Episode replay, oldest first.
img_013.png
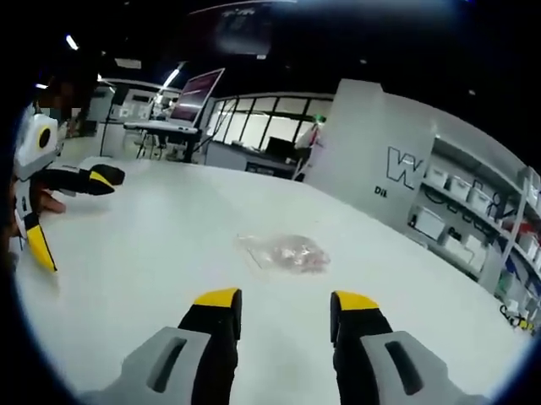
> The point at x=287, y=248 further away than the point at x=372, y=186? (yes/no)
No.
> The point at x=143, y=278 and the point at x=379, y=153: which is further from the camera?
The point at x=379, y=153.
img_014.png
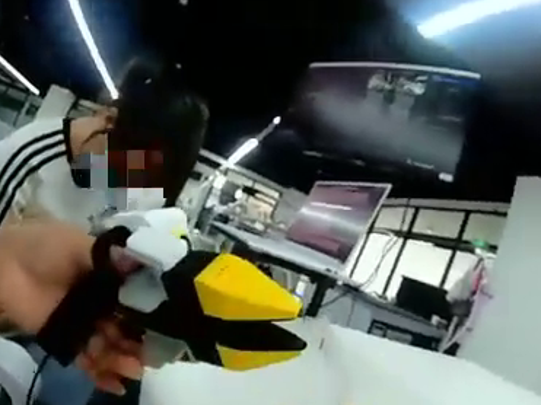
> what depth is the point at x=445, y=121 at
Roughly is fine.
68 centimetres.
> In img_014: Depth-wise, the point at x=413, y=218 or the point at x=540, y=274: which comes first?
The point at x=540, y=274.
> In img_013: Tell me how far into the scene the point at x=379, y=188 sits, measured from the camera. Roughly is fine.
235 centimetres.
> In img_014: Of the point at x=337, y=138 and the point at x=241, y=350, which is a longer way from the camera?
The point at x=337, y=138.
